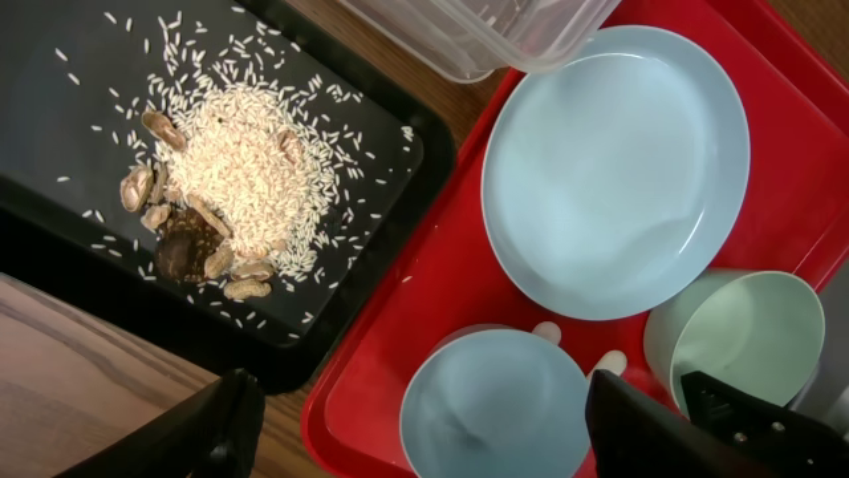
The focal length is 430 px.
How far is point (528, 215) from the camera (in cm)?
28.5
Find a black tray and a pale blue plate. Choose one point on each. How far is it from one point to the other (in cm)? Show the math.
Black tray: at (80, 214), depth ≈ 24.2 cm
Pale blue plate: at (617, 165), depth ≈ 28.8 cm
Difference across the image ≈ 32.7 cm
Depth difference = 28.8 - 24.2 = 4.6 cm
Distance = sqrt(difference across the image^2 + depth difference^2) = sqrt(32.7^2 + 4.6^2) = 33.0 cm
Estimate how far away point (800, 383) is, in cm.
30.3
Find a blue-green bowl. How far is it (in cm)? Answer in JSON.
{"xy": [498, 404], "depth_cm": 31.2}
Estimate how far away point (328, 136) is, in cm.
25.5
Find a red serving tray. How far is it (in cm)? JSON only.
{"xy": [399, 333], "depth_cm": 29.4}
